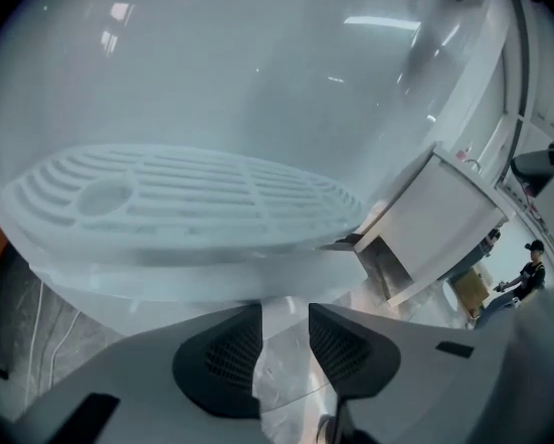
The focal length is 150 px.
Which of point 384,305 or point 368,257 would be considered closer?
point 384,305

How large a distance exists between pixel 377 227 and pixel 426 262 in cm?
36.6

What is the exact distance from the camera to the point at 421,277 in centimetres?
59.1

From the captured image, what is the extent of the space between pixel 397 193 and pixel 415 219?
18.6 centimetres

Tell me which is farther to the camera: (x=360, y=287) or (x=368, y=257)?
(x=368, y=257)

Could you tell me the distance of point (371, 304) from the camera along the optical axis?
2.160 ft

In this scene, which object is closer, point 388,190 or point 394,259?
point 388,190

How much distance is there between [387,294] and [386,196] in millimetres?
616

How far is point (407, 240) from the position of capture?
0.69 m

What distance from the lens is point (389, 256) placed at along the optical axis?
1065 mm

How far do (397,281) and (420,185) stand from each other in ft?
2.33

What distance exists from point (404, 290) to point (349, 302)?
0.38m

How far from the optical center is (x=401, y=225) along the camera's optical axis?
72.5 centimetres

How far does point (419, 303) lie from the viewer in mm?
815

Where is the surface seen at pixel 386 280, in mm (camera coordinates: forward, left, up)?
(863, -763, -404)

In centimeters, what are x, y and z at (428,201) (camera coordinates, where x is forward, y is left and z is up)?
(58.7, -80.0, 12.0)

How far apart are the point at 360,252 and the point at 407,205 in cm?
44.7

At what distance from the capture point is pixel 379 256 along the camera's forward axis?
41.11 inches

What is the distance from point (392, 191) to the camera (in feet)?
2.34

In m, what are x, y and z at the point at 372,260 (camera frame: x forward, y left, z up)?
(0.968, -0.698, -0.277)

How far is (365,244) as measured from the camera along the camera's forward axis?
0.93 metres
